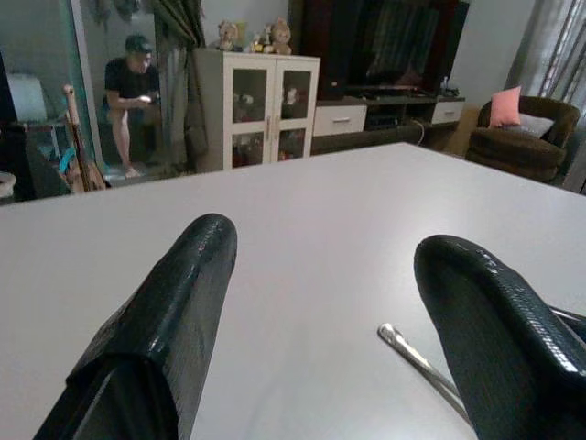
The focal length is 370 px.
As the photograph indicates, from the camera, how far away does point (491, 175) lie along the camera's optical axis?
936 millimetres

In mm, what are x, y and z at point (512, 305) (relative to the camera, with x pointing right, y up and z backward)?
(39, -15, -67)

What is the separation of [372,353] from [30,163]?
886 mm

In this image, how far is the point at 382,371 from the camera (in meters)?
0.329

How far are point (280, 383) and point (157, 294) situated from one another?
27.0 cm

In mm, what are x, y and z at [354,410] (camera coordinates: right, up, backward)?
(48, -148, -291)

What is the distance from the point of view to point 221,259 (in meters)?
0.091

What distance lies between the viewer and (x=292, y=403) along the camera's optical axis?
291 mm

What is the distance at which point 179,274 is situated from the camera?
2.79 inches

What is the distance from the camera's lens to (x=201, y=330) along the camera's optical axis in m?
0.075

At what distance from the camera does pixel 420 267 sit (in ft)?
0.331

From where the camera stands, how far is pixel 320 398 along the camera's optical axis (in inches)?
11.73

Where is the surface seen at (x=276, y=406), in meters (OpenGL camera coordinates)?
(-0.014, -0.143, -0.288)

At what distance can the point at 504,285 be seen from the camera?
7.1 cm
